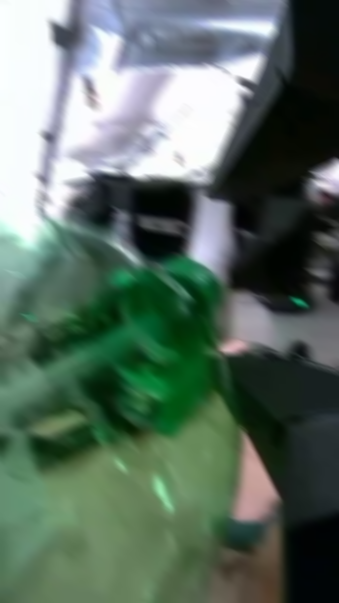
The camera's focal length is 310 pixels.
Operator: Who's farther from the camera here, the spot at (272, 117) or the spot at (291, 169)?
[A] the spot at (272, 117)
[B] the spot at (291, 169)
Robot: [B] the spot at (291, 169)
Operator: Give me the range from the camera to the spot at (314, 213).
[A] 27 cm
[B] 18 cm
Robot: [B] 18 cm
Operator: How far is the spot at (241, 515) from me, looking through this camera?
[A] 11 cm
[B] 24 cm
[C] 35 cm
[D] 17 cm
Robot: [C] 35 cm
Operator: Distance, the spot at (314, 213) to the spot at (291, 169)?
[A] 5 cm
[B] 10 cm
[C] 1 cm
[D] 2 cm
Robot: [B] 10 cm
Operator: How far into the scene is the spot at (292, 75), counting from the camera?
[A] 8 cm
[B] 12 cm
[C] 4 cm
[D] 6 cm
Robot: [D] 6 cm
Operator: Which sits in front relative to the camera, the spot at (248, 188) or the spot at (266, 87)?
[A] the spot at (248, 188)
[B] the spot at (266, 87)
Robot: [B] the spot at (266, 87)
